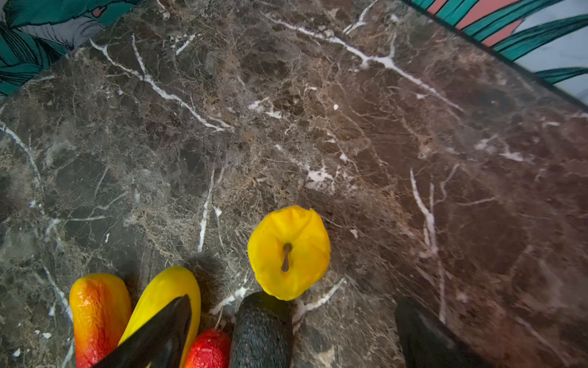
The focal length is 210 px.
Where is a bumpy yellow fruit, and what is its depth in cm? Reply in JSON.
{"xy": [288, 247], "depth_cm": 14.7}
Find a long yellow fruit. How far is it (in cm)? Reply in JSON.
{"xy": [174, 282], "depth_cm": 17.3}
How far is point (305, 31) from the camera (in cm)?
28.1
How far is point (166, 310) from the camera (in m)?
0.08
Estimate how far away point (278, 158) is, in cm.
23.0
